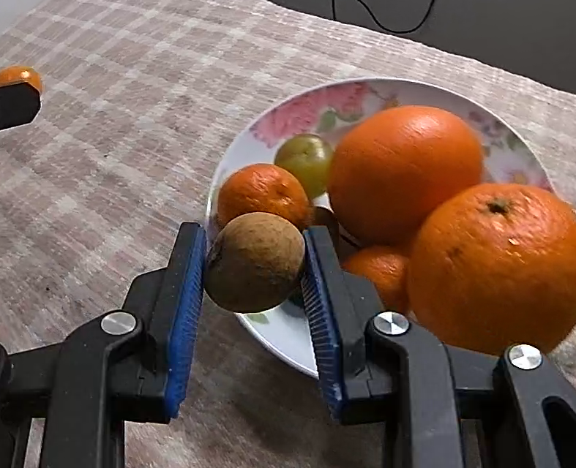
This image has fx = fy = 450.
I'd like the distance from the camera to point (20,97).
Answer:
15.2 centimeters
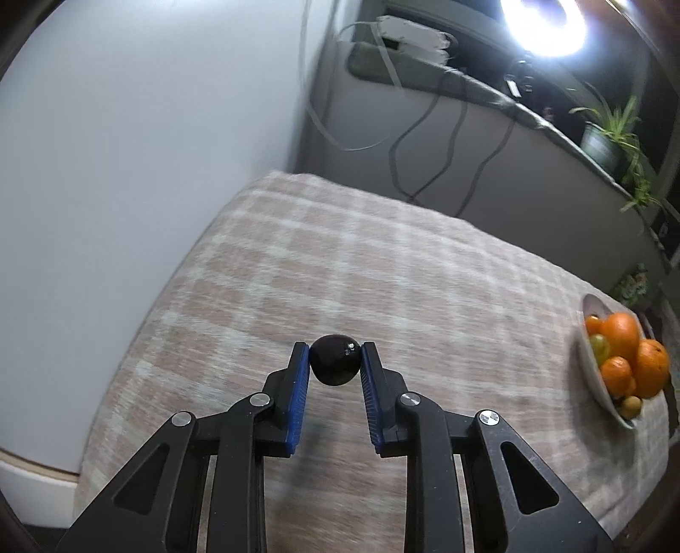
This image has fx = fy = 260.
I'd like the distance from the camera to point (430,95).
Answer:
36.8 centimeters
